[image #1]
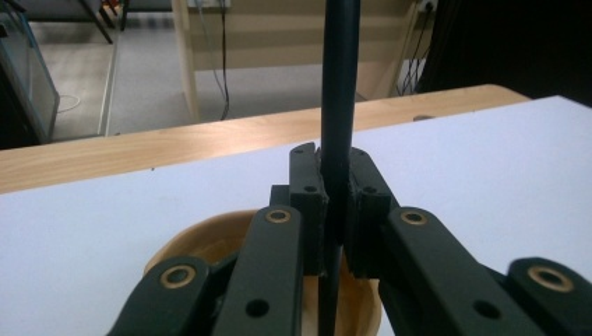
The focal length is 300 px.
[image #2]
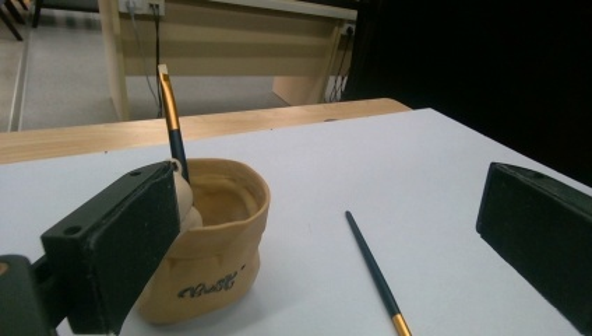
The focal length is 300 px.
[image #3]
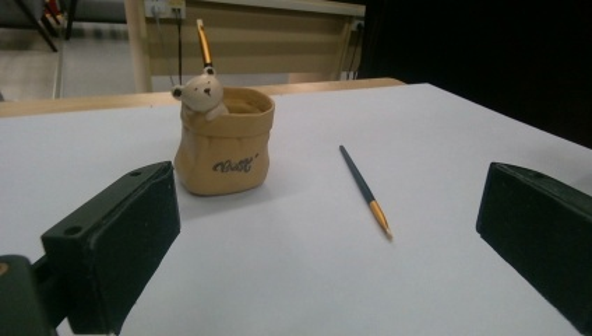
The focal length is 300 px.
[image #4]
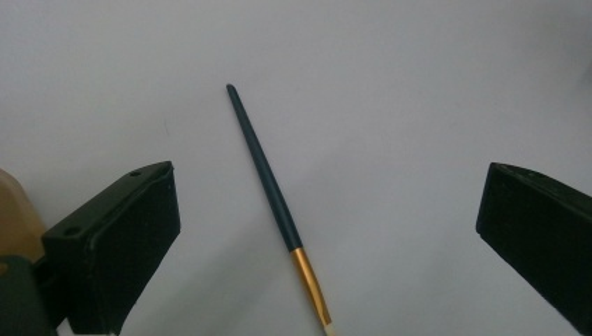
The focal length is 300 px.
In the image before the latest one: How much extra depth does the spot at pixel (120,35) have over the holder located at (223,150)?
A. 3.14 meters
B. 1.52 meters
A
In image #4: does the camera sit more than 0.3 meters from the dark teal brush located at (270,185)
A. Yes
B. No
B
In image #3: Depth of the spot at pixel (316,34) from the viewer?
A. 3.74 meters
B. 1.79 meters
B
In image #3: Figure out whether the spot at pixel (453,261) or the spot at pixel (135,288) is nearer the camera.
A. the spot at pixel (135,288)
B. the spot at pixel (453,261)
A
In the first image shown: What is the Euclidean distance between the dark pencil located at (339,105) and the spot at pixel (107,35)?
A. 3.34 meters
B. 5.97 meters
A
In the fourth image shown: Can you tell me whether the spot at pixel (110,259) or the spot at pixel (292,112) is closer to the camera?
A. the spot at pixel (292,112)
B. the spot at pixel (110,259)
B
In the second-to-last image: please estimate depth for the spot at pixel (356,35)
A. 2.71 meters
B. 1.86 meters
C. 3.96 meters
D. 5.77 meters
B
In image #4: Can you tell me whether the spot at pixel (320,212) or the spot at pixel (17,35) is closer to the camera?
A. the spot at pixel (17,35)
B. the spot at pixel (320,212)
B
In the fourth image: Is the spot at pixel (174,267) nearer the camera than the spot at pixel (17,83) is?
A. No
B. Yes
B
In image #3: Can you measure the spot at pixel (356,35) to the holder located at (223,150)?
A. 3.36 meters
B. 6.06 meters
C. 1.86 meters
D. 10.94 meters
C
